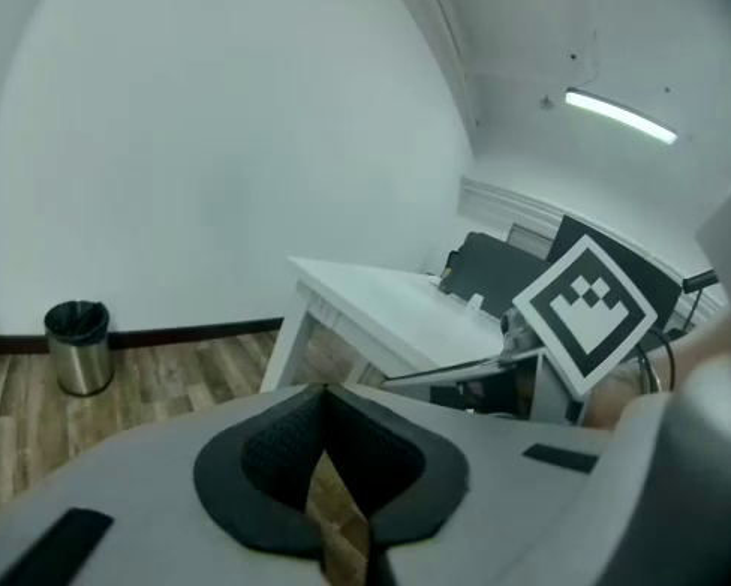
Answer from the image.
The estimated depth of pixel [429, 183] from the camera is 89 in.
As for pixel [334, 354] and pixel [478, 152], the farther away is pixel [478, 152].
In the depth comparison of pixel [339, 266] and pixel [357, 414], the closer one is pixel [357, 414].
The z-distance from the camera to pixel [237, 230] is 37 in.
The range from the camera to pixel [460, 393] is 6 in.
